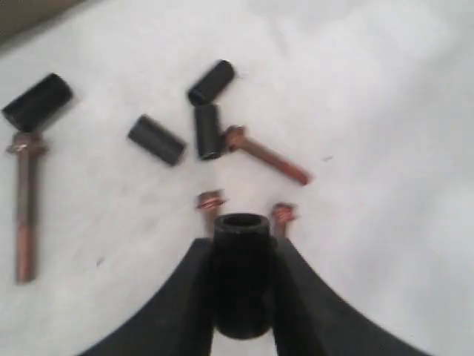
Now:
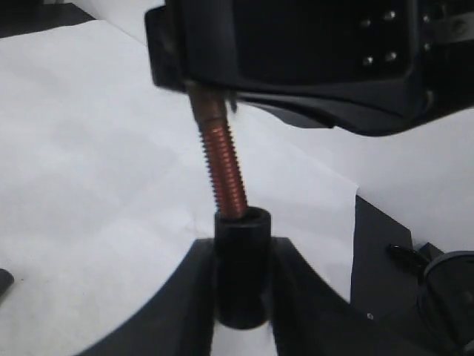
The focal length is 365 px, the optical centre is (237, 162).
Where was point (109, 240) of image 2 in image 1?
[252, 106]
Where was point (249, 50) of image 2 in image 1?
moved
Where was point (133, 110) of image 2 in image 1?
out of view
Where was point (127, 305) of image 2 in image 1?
[267, 172]
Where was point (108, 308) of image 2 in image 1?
[251, 172]
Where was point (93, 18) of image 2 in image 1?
out of view
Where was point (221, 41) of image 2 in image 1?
moved
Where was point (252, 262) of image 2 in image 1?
moved
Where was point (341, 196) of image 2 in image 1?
out of view
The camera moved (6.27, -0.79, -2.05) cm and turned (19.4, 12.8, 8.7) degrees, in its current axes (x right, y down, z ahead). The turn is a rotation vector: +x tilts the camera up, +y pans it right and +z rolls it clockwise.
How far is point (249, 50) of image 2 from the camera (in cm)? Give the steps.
In image 1: it moved, so can't triangulate
Estimated depth ≈ 8.8 cm
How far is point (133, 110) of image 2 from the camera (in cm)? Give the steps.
In image 1: out of view, so can't triangulate
Estimated depth ≈ 53.0 cm
